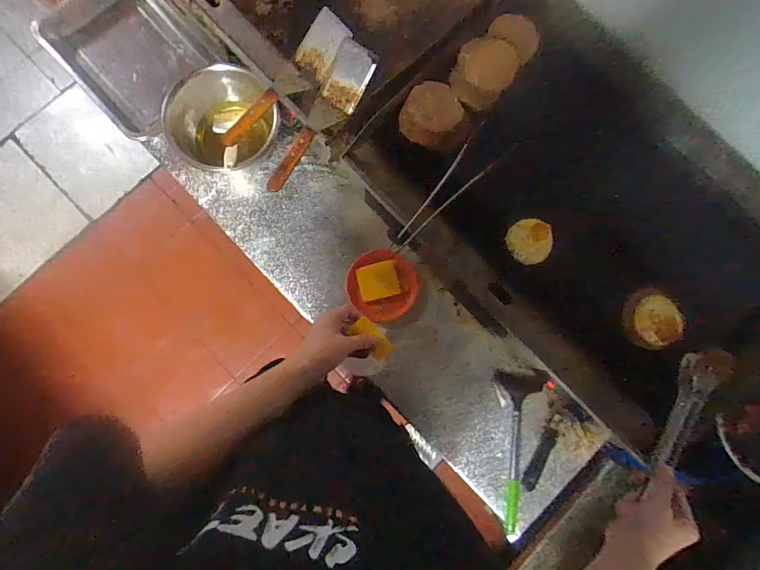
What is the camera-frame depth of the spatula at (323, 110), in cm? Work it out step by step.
Edges: (357, 43), (276, 192)
Physical size across the line of sight ≈ 29.7 cm
Size in pixels = √((357 - 276)² + (192 - 43)²) = 170 px
Focal length ≈ 390 px
Distance from the camera = focal length × physical size / size in pixels = 390 × 29.7 / 170 = 68.1 cm
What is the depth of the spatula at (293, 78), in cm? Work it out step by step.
Edges: (330, 12), (224, 146)
Physical size across the line of sight ≈ 31.0 cm
Size in pixels = √((330 - 224)² + (146 - 12)²) = 171 px
Distance from the camera = focal length × physical size / size in pixels = 390 × 31.0 / 171 = 70.7 cm
